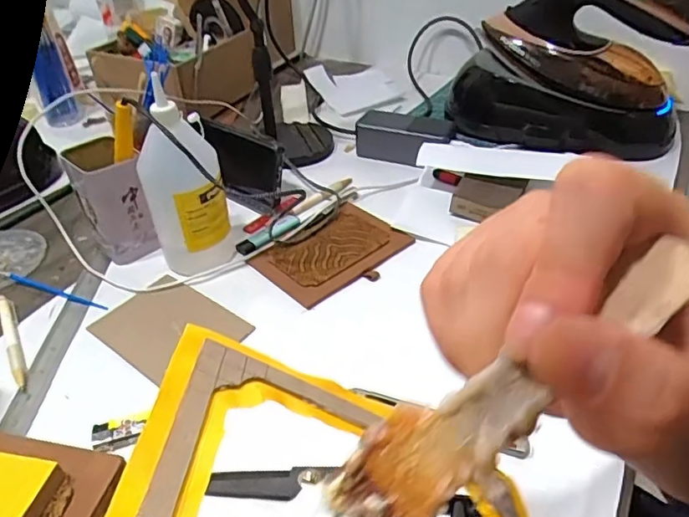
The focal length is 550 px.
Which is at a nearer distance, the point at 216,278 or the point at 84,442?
the point at 84,442

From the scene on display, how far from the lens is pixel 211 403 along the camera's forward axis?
0.555 ft

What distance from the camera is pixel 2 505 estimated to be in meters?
0.273

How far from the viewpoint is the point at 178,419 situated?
158 millimetres

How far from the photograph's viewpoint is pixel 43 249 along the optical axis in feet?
2.083

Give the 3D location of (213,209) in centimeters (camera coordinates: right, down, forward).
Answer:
(-13.2, -4.9, 55.2)

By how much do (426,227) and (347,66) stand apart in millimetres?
663

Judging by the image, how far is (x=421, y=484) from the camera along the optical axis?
129 mm

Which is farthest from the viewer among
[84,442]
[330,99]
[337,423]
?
[330,99]

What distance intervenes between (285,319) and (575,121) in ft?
1.674

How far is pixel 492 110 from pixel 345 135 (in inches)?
9.32

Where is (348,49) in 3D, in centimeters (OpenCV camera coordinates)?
(0.8, -43.4, 113.6)

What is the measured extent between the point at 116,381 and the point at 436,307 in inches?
15.57

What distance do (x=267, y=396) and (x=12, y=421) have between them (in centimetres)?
37.6

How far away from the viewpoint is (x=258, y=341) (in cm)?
51.5

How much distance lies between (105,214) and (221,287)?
0.492 ft

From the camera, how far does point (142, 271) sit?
1.958 feet

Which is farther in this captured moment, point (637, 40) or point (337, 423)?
point (637, 40)

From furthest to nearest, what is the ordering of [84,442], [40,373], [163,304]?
[163,304], [40,373], [84,442]

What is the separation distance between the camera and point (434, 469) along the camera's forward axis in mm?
129

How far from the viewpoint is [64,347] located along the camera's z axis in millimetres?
514

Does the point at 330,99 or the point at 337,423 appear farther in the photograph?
the point at 330,99

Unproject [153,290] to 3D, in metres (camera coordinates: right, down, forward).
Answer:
(-0.198, 0.033, 0.567)
